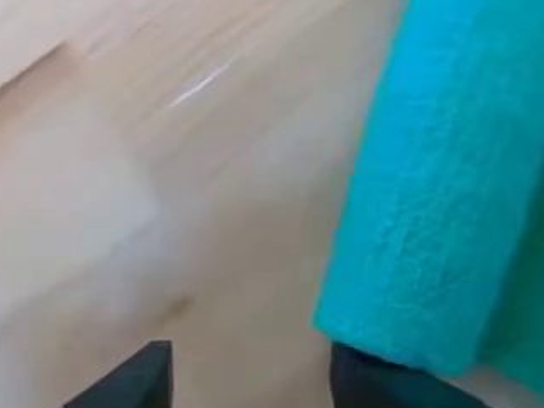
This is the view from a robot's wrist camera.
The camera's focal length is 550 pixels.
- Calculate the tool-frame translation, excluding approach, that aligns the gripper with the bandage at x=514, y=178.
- 1.7 inches to the right, 1.5 inches up
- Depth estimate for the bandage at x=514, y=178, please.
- 3.6 inches
